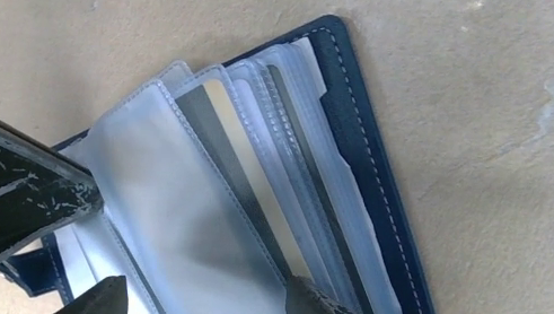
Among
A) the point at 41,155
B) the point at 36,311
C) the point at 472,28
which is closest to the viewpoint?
the point at 472,28

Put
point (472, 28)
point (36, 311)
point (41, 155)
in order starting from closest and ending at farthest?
1. point (472, 28)
2. point (41, 155)
3. point (36, 311)

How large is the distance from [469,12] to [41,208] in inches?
5.67

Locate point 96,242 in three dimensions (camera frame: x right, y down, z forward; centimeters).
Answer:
(-7.3, 3.4, 18.7)

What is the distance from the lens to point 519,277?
13.9 cm

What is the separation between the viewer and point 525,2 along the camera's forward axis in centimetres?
12.8

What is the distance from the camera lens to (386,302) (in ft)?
0.496

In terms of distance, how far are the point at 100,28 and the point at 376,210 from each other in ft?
0.389

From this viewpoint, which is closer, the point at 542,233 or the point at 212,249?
the point at 542,233

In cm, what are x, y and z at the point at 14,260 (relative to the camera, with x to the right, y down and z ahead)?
(-11.7, 4.5, 20.1)

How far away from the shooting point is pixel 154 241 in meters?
0.167

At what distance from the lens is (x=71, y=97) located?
0.194 metres

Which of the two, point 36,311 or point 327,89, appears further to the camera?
point 36,311

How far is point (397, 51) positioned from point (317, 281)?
0.231 feet

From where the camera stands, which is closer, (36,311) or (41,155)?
(41,155)

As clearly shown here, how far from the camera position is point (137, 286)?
7.12 inches

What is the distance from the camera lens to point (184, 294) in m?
0.168

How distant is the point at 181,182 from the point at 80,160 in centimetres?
5.4

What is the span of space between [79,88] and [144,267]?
76 mm

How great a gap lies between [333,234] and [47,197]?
0.099 m

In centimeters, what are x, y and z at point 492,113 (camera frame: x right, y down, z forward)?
(5.4, -1.1, 13.5)

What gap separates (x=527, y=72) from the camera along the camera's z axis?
0.428ft

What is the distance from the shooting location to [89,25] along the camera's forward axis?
0.183m
